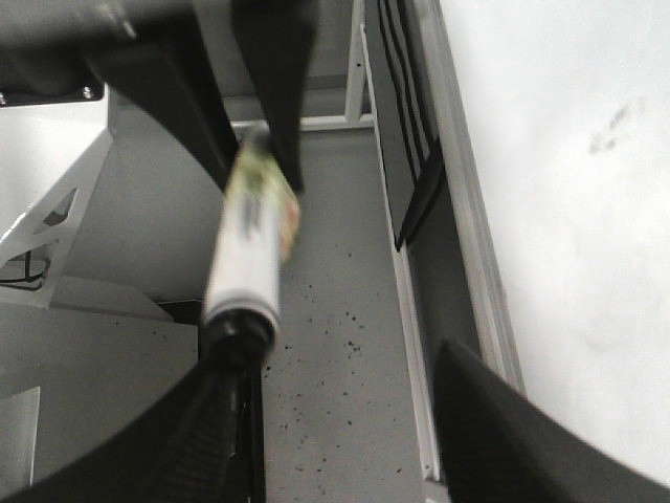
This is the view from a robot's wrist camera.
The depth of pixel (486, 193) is 29.9 cm.
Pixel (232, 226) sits 12.2 cm from the camera.
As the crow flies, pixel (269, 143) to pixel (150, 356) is 65.5 cm.
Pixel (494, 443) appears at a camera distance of 8.0 cm.
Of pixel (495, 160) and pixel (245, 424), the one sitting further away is pixel (245, 424).
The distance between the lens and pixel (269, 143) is 16.5 cm.
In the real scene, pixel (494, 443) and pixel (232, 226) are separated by 7.4 cm, point to point.
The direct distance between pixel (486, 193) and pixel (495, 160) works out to 1.9 cm.
